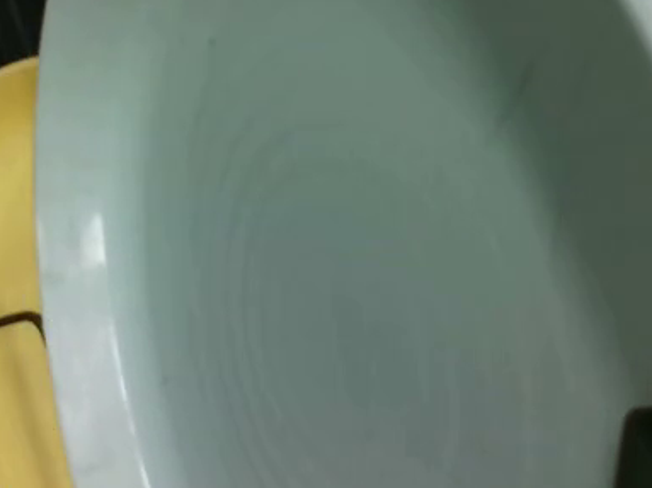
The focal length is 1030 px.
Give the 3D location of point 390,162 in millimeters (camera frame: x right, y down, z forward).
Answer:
(11, -14, 182)

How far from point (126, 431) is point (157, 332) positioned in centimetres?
2.4

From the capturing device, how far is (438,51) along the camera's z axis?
0.555 ft

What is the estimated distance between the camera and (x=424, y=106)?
0.174 metres

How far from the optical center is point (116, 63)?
21.7 centimetres

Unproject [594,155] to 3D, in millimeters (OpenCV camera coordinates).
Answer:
(38, -13, 147)

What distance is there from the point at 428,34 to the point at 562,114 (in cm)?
3.1

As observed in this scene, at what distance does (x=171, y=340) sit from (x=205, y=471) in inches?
1.20

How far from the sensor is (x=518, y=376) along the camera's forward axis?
0.557 ft

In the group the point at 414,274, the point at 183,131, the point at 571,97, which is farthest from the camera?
the point at 183,131

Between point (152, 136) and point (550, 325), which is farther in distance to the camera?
point (152, 136)

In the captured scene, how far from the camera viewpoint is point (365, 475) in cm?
20.0

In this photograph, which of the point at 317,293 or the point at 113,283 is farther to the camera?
the point at 113,283

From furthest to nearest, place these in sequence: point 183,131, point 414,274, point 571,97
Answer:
point 183,131, point 414,274, point 571,97

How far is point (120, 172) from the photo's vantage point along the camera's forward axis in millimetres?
232

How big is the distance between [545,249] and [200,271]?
9.1 centimetres

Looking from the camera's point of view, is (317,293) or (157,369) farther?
(157,369)

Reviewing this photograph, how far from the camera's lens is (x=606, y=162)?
14.5 cm

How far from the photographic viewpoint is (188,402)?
0.783 feet

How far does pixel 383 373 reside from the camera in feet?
0.633

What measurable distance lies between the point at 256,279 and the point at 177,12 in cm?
5.7

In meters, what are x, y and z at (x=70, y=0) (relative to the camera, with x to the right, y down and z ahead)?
(-0.052, -0.050, 0.209)
